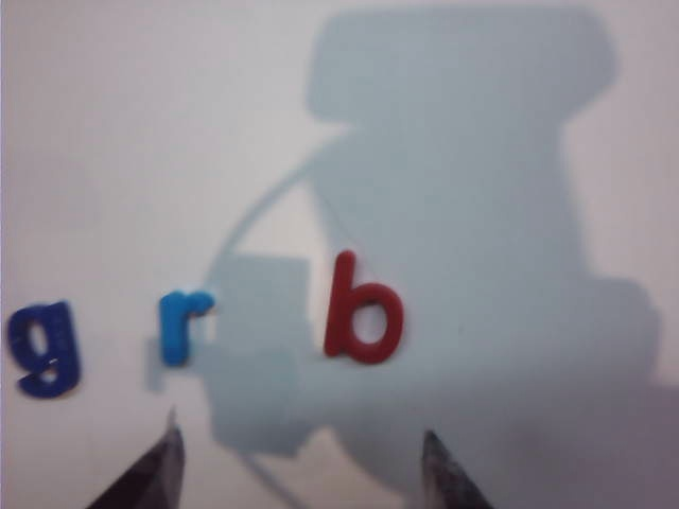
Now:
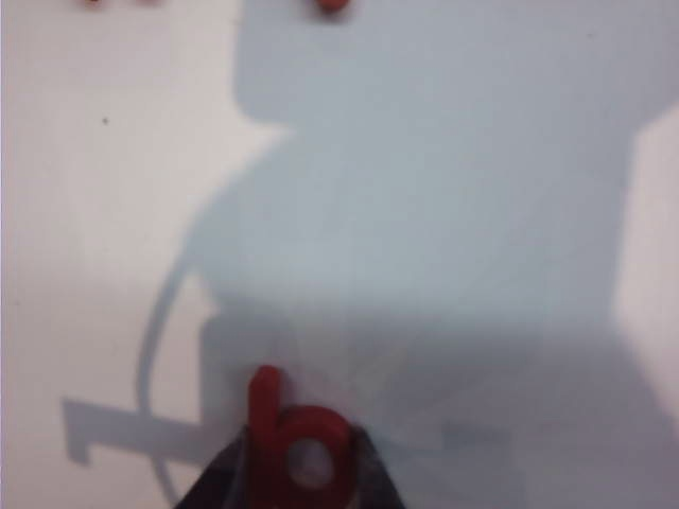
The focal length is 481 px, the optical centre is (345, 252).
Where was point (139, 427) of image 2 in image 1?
out of view
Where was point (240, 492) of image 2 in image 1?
on the gripper
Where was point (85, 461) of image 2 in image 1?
out of view
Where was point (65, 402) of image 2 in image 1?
out of view
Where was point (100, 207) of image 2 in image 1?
out of view
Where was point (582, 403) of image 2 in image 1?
out of view
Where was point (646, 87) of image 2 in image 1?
out of view
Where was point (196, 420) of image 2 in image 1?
out of view
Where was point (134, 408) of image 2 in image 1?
out of view
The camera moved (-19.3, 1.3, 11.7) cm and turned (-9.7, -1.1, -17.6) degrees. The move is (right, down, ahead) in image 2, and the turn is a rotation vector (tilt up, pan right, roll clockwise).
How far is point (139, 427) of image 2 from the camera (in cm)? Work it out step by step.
Same point in image 1: out of view, so can't triangulate
Depth ≈ 11.5 cm
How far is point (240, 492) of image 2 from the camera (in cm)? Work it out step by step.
Same point in image 1: it moves with the camera, so can't triangulate
Depth ≈ 8.6 cm
